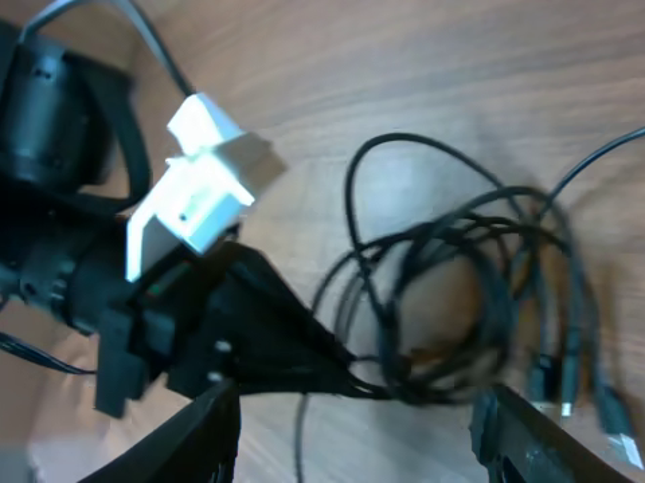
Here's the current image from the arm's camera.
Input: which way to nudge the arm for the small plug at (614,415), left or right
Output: right
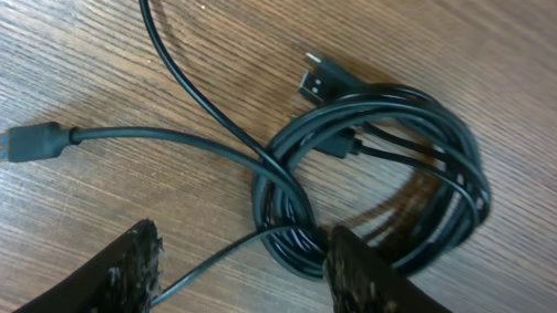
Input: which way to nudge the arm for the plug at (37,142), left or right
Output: left
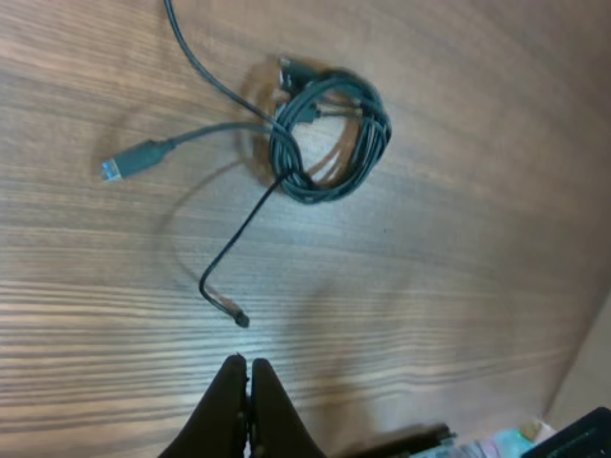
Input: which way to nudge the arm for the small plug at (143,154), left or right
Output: left
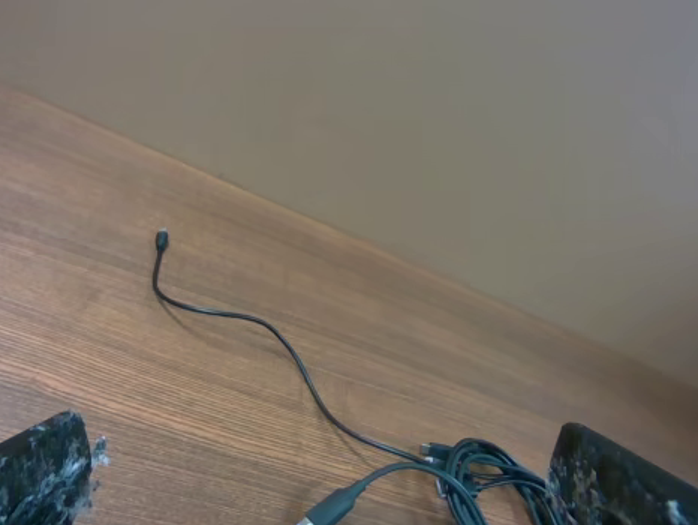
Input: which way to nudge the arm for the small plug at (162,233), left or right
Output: left
